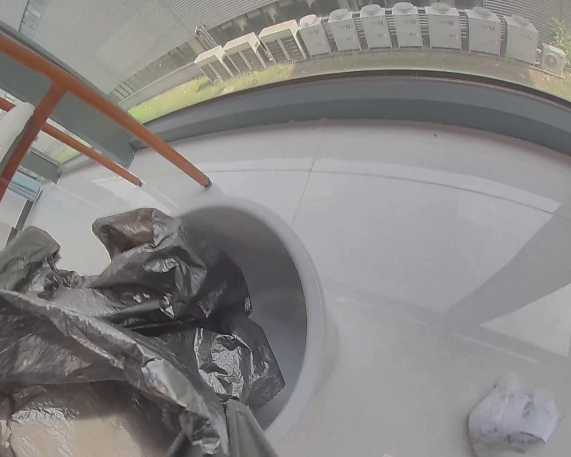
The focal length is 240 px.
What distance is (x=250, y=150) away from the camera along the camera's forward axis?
58.6 centimetres

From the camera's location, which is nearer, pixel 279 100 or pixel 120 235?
pixel 120 235

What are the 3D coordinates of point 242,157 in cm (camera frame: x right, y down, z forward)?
(-9.8, -17.2, 58.6)

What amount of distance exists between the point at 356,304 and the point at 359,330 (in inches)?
1.50

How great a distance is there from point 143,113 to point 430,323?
102.2cm

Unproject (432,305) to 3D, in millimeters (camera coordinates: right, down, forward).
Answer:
(210, 96, 317)

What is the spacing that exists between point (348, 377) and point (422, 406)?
11.0 cm

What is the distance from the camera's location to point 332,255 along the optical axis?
0.40m

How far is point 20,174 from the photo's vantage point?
1519 millimetres

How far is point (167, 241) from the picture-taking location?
0.14 metres

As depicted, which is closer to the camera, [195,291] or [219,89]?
[195,291]

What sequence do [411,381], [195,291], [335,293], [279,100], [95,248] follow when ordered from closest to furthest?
[195,291] < [411,381] < [335,293] < [279,100] < [95,248]

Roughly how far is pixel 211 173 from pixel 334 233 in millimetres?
358

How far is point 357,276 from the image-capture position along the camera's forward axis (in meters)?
0.37

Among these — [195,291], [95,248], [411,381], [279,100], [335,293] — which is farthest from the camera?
[95,248]

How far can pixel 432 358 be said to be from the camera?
286 mm

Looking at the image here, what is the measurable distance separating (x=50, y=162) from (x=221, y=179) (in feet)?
6.60

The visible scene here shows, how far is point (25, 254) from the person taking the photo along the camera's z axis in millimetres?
117

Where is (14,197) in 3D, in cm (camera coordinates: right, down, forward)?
(-280.9, -52.0, 163.5)

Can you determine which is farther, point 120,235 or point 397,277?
point 397,277

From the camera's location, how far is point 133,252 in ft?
0.44

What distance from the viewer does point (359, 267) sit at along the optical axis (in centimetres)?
37.9

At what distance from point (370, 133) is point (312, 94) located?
5.71 inches
